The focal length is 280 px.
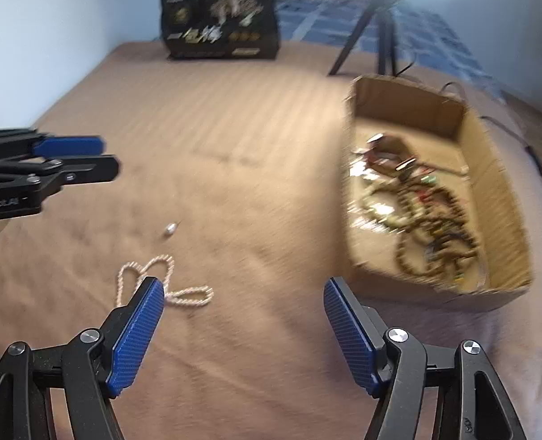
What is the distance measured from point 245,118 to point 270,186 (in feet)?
0.43

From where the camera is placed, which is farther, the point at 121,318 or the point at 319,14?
the point at 319,14

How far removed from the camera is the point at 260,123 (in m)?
0.34

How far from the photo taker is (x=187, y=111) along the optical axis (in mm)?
371

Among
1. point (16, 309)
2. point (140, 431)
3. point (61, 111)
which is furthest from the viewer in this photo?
point (61, 111)

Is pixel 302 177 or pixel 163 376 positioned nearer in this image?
pixel 163 376

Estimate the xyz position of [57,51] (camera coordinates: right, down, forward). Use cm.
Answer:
(-48.3, -39.2, 40.0)

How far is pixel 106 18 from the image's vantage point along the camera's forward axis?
0.48m

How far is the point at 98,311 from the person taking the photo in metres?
0.21

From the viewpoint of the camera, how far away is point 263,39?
0.43m

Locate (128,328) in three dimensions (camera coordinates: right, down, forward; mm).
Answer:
(-46, 36, 76)

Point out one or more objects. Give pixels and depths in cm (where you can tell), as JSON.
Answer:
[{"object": "necklace", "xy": [165, 282]}, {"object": "box", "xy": [420, 108], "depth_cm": 30.6}]

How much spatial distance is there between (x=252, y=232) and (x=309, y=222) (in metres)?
0.05

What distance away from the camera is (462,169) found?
28.1cm

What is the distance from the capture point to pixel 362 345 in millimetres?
77

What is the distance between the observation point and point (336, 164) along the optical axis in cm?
29.7

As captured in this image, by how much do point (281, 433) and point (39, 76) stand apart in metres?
0.74

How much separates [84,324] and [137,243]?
98 mm
